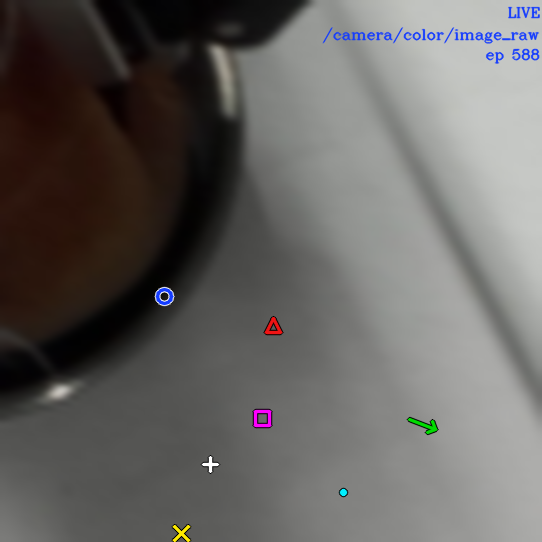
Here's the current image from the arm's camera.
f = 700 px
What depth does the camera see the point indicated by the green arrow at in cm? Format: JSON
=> {"result_cm": 20.4}
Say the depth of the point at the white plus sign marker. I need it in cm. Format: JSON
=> {"result_cm": 19.0}
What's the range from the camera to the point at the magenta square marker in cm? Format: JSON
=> {"result_cm": 19.5}
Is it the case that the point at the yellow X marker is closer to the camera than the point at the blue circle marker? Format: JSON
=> {"result": false}
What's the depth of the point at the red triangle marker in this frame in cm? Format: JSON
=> {"result_cm": 19.9}
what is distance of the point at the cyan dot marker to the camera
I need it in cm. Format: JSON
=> {"result_cm": 19.6}
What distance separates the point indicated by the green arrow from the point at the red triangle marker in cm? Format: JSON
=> {"result_cm": 5.0}
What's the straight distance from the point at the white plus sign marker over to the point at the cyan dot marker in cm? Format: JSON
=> {"result_cm": 3.5}
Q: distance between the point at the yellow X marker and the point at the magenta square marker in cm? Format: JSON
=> {"result_cm": 3.6}
